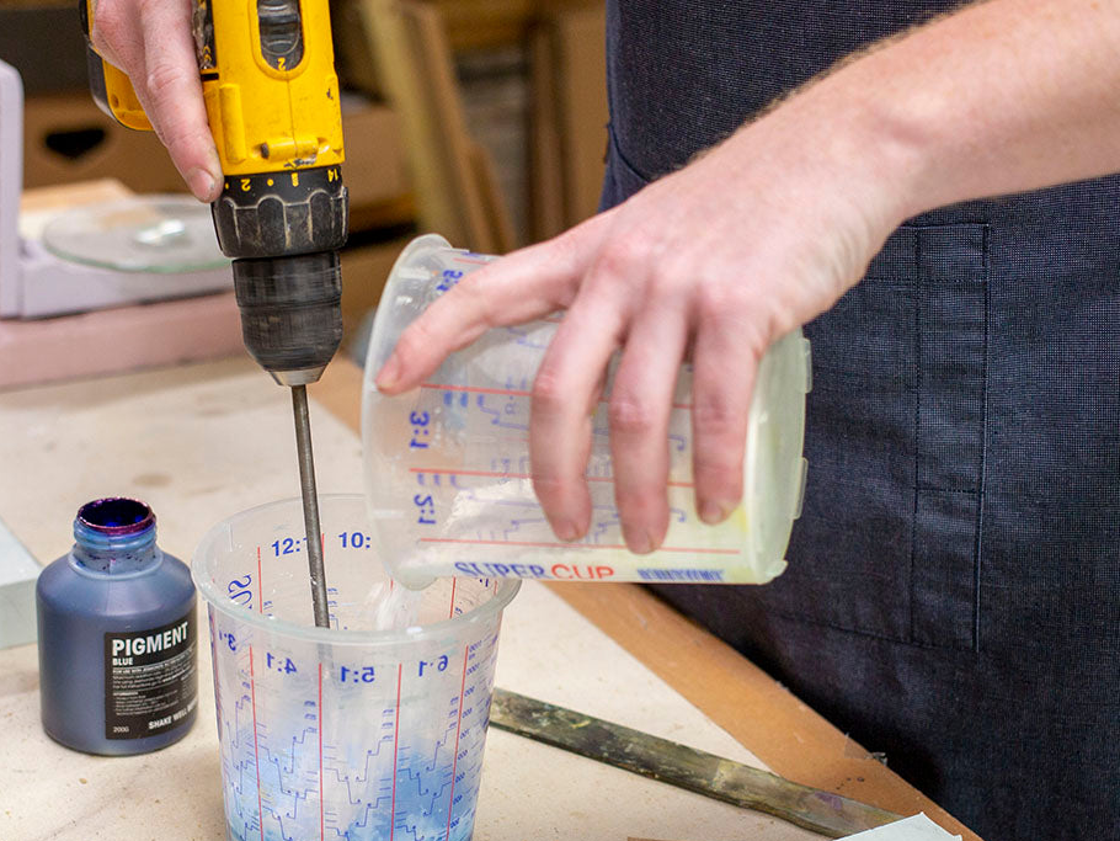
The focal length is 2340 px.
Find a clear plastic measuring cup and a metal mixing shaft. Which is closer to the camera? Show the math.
Clear plastic measuring cup: at (488, 458), depth ~ 68.3 cm
Metal mixing shaft: at (312, 506), depth ~ 76.6 cm
Compare the depths: 68.3 < 76.6
Answer: clear plastic measuring cup
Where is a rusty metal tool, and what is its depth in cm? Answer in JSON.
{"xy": [683, 767], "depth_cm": 82.4}
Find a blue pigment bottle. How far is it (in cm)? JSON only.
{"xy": [117, 634], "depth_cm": 79.6}
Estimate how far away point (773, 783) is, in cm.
81.5
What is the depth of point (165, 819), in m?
0.797
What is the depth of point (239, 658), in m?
0.724
